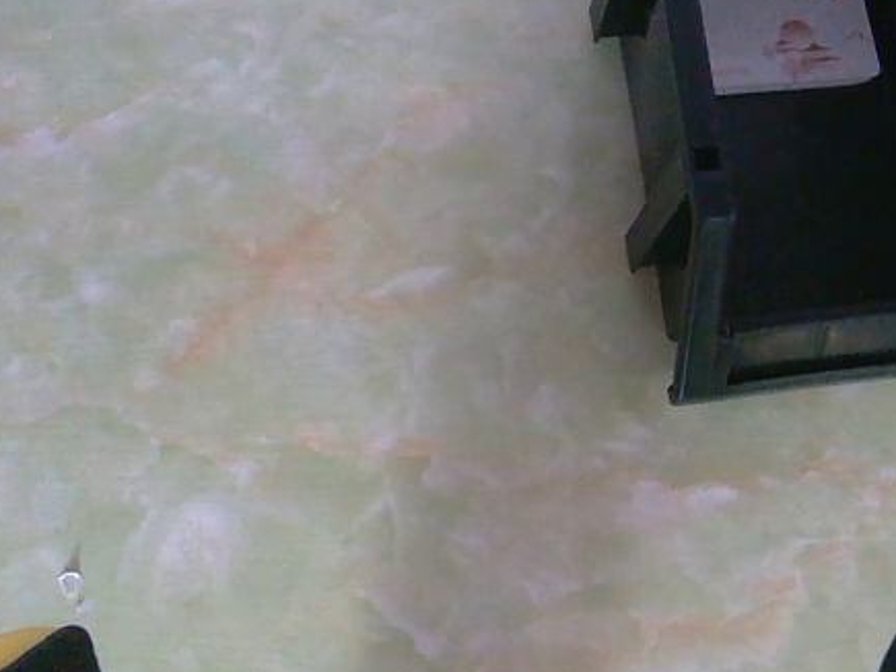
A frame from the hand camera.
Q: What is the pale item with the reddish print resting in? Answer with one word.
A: Bin
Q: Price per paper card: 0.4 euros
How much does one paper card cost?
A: 0.4 euros
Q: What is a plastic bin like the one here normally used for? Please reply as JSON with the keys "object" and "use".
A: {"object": "plastic bin", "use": "storing and sorting small items"}
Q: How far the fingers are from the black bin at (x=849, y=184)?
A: approximately 25.4 cm
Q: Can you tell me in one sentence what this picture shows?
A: A dark plastic bin holding a pale item with a reddish print sits on a marbled green, white and orange surface, with a small shiny object at the lower left.
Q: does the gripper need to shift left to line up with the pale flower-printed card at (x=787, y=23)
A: no
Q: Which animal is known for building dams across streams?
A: The beaver
